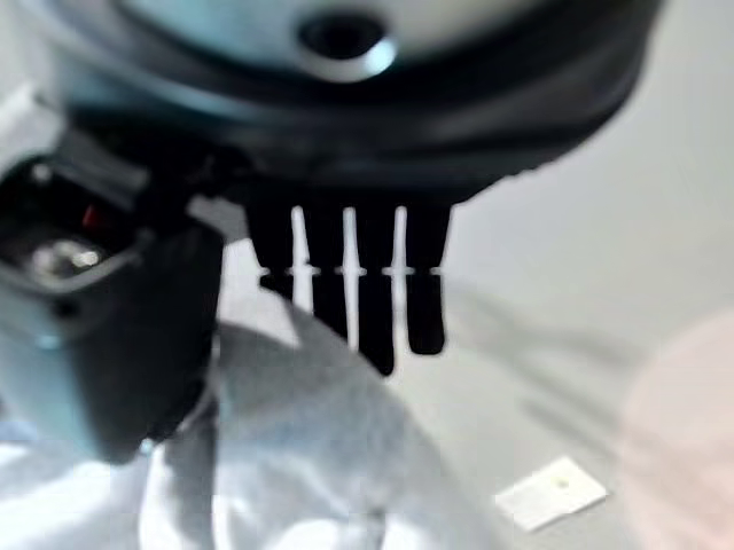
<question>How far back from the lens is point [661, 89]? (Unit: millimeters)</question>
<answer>368 mm</answer>
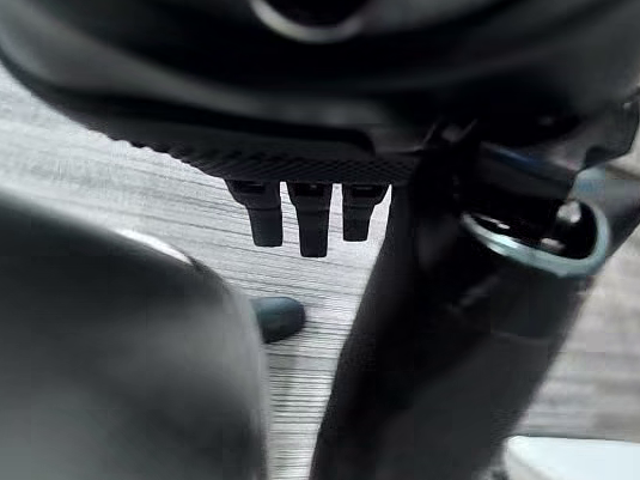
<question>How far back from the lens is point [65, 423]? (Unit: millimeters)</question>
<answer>108 mm</answer>
